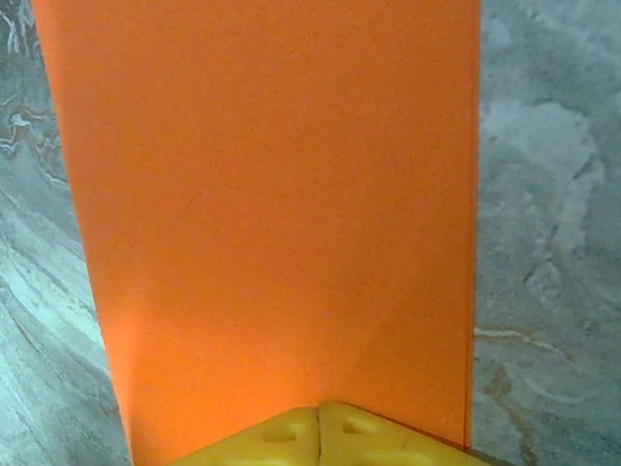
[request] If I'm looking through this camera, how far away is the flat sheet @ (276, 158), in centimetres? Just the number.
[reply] 8.4
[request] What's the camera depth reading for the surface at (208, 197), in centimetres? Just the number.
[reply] 9.8
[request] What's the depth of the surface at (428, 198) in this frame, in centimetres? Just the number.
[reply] 6.9
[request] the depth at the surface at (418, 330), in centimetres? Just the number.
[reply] 7.5
